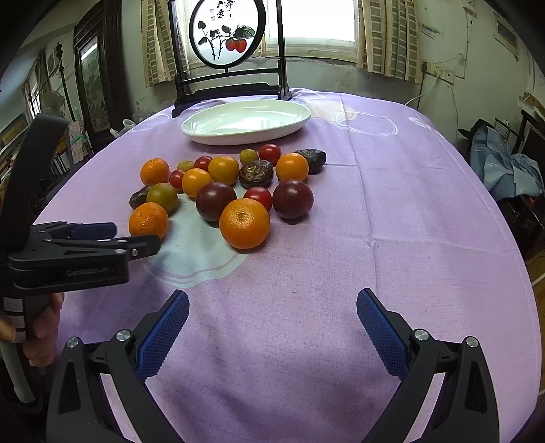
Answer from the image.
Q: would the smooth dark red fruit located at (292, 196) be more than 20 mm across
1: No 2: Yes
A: 2: Yes
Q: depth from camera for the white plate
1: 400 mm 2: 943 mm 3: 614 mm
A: 1: 400 mm
